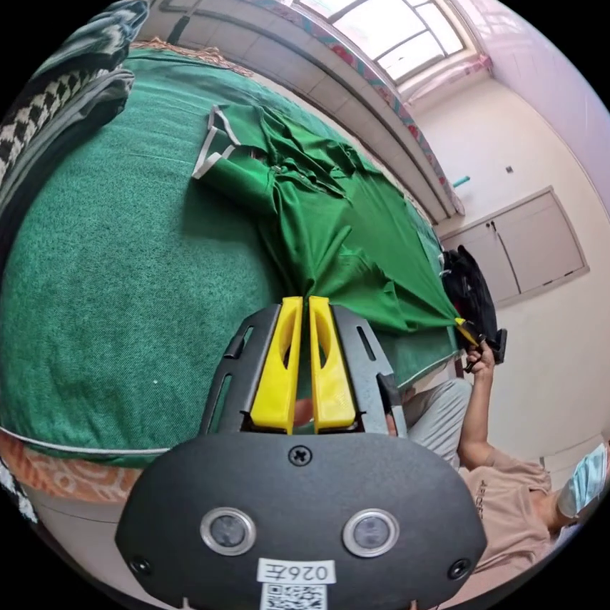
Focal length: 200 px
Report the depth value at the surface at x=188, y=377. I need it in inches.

7.4 inches.

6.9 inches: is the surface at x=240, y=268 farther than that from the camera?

Yes.

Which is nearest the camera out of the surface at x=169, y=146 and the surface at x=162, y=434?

The surface at x=162, y=434.

